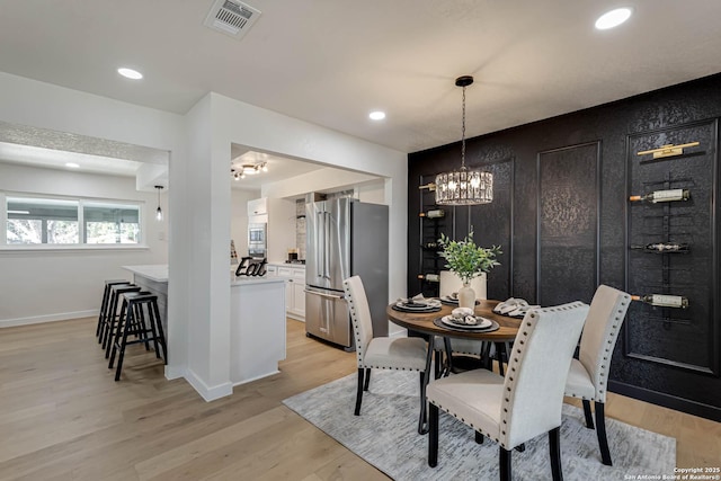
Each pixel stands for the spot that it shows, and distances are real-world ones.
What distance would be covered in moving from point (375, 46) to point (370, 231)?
232 cm

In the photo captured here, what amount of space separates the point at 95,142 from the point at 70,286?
3.98 metres

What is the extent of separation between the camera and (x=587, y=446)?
206 centimetres

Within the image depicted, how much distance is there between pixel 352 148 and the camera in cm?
382

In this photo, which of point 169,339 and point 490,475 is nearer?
point 490,475

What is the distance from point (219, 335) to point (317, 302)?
5.45 feet

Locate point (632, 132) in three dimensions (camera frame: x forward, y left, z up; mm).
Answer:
(2762, -2315, 920)

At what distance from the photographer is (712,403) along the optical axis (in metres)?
2.40

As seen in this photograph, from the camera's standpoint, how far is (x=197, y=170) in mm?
2891

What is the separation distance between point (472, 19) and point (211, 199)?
7.32 ft

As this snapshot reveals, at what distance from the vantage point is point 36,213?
5281 mm

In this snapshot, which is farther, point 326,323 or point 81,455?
point 326,323

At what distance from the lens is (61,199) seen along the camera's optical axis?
548cm

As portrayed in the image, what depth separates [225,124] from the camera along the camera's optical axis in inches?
108

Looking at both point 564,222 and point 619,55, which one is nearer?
point 619,55

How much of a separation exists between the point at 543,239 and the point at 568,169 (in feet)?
2.32

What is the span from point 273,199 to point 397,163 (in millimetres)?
2694

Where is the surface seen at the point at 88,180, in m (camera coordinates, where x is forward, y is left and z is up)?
(5.59, 4.69, 1.03)

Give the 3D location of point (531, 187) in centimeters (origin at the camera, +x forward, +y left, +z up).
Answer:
(338, -178, 55)

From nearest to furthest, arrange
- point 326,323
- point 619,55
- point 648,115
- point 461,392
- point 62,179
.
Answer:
point 461,392 < point 619,55 < point 648,115 < point 326,323 < point 62,179

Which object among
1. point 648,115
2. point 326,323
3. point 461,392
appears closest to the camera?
point 461,392

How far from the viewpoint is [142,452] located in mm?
1999

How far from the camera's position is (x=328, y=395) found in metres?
2.72
